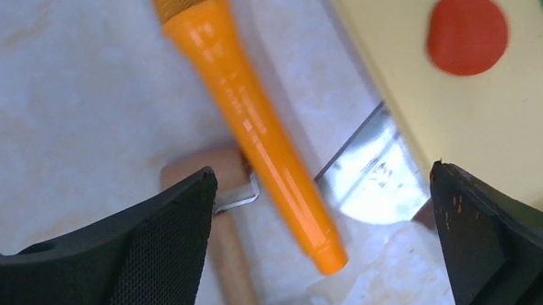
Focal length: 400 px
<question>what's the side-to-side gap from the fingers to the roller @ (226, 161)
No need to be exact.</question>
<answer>Left: 7 cm.</answer>
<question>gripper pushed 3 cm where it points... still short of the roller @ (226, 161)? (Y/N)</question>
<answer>Y.</answer>
